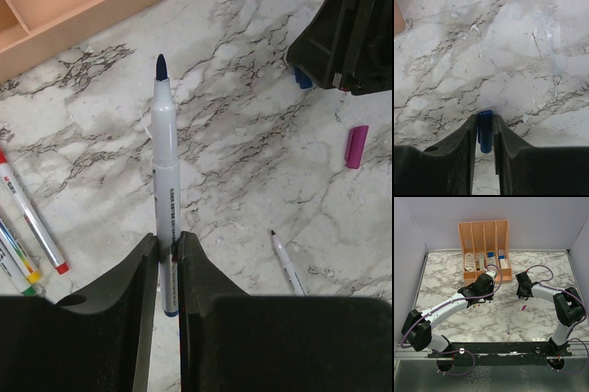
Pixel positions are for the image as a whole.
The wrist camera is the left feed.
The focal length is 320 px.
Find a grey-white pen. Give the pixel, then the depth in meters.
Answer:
(164, 163), 0.113 meters

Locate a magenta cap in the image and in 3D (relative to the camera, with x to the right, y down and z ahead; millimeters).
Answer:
(357, 146), at (152, -47, 307)

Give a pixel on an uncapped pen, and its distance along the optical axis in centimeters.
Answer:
(288, 261), 29.9 centimeters

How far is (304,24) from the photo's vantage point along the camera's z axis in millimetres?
303

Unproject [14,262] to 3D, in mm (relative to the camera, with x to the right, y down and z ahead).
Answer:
(-147, 54, 251)

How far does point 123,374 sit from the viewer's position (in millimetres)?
65

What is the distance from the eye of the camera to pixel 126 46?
271 mm

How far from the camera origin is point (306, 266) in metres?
0.312

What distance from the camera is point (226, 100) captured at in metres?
0.291

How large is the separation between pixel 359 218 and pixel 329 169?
5.9 centimetres

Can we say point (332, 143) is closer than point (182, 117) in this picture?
No

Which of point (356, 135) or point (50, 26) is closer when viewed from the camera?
point (50, 26)

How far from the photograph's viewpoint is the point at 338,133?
0.314 m

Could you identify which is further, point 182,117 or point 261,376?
point 182,117

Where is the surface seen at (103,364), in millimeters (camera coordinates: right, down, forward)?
(-16, 30, 56)

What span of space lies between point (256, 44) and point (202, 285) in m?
0.270

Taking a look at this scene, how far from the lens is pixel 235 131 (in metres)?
0.293

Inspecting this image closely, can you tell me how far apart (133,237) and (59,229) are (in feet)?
0.206

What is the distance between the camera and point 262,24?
0.295 meters

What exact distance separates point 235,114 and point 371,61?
0.114 metres
